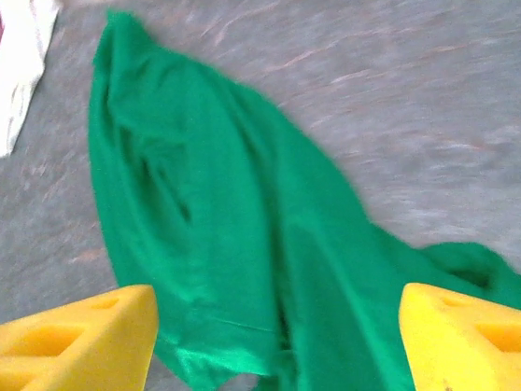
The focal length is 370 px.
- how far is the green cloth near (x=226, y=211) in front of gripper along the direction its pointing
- roughly 173 millimeters
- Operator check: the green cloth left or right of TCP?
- left
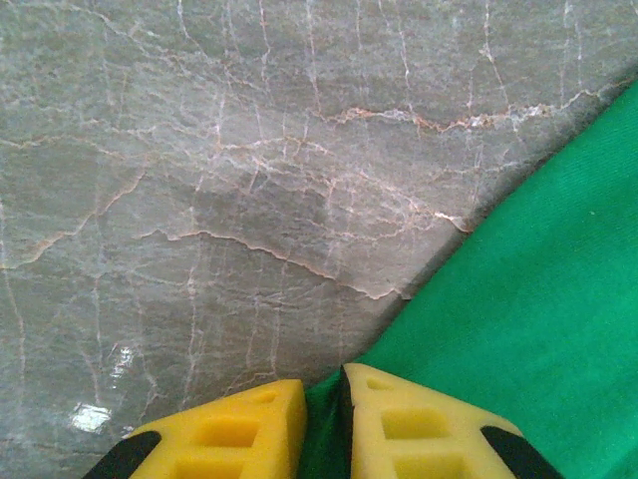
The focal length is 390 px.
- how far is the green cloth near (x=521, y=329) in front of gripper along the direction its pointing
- roughly 6 millimeters
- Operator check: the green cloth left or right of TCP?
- right
